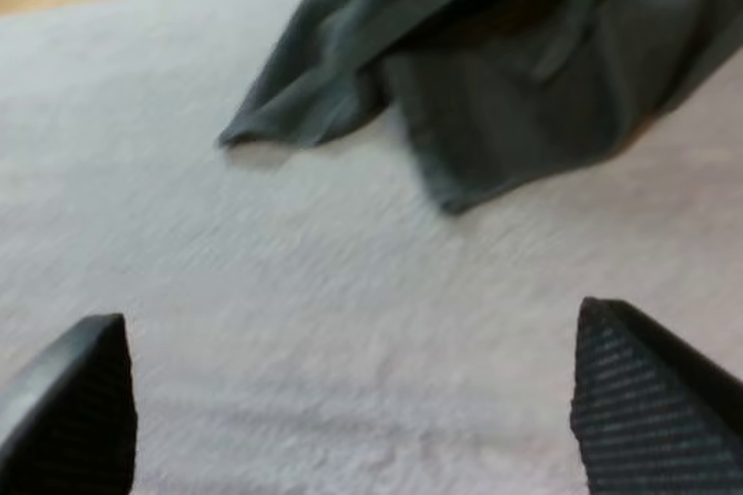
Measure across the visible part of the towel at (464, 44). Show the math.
Real size ≈ 29.3 cm
Edges: (289, 22), (708, 76)
Size in pixels = √((708 - 289)² + (76 - 22)²) = 422 px
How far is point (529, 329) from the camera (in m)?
0.411
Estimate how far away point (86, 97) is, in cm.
73.9
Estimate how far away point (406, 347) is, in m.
0.429
